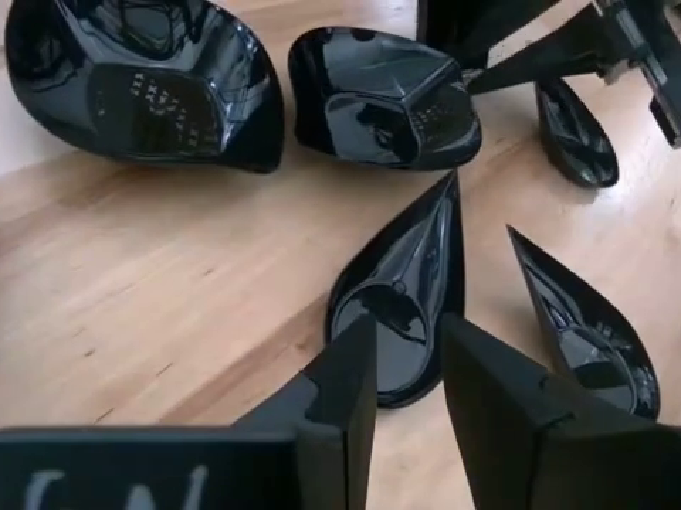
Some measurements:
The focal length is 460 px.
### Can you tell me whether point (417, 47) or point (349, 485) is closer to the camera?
point (349, 485)

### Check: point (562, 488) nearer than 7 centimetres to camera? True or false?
true

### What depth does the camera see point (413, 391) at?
15.5 centimetres

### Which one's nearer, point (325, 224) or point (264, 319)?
point (264, 319)

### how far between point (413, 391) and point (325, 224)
7.3 centimetres

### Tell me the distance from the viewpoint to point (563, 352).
17.5 centimetres

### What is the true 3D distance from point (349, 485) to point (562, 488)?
2.9 centimetres

